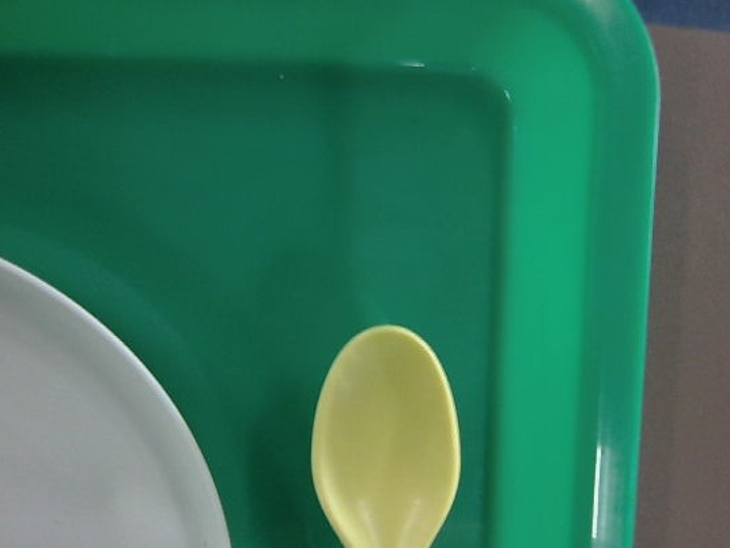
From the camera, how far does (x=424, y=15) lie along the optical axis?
14.7 cm

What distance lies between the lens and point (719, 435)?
0.19 m

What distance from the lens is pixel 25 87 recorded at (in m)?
0.15

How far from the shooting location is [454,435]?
0.15 metres

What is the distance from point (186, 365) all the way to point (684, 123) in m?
0.15

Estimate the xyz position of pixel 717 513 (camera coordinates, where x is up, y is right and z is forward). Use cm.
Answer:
(-7.2, 10.5, 19.1)

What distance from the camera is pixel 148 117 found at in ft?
0.52

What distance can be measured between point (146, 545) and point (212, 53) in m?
0.13

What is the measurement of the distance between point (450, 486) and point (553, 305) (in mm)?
52

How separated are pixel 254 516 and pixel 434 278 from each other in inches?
3.20

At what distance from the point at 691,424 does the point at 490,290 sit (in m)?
0.07

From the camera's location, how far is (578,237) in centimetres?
15.3

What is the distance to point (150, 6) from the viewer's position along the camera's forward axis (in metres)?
0.14

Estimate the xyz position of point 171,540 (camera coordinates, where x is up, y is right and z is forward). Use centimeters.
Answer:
(-7.0, -5.1, 16.3)

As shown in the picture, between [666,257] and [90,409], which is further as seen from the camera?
[666,257]

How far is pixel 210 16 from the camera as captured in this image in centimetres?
14.5

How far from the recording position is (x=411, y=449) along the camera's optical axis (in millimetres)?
149

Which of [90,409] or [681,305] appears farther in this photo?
[681,305]

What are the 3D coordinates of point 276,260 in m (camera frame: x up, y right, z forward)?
(0.004, -0.023, 0.167)

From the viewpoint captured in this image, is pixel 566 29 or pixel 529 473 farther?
pixel 529 473

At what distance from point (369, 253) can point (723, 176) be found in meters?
0.10
